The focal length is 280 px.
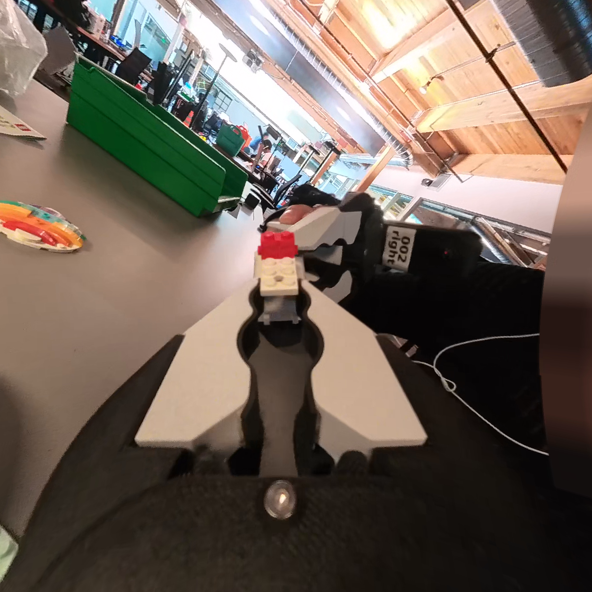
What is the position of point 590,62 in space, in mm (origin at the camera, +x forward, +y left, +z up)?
(2009, -1934, 1527)

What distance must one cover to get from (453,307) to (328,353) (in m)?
0.35

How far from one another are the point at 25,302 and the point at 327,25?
6.28m

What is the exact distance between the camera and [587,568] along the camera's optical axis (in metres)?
0.19

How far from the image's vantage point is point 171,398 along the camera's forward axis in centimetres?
7.1

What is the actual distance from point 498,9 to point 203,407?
3142mm

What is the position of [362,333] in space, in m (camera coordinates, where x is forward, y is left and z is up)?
(0.097, -0.023, -0.013)

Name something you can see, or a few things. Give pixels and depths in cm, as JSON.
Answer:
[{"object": "round rainbow-coloured plate build", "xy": [34, 226], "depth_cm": 21.9}, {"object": "small lego assembly", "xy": [278, 277], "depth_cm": 12.3}, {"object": "red brick", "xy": [277, 245], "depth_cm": 13.1}, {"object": "grey table", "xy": [102, 300], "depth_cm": 21.7}]

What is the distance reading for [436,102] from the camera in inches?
192.91

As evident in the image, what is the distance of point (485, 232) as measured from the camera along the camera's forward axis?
15.771 feet

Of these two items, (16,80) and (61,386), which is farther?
(16,80)

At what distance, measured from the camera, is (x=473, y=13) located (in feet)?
9.99

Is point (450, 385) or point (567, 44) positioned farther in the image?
point (567, 44)

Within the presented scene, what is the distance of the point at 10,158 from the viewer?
0.29 metres

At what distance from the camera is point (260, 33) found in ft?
15.88

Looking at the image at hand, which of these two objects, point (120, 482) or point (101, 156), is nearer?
point (120, 482)

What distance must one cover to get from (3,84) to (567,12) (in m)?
2.91

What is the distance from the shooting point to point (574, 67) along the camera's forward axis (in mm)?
2061
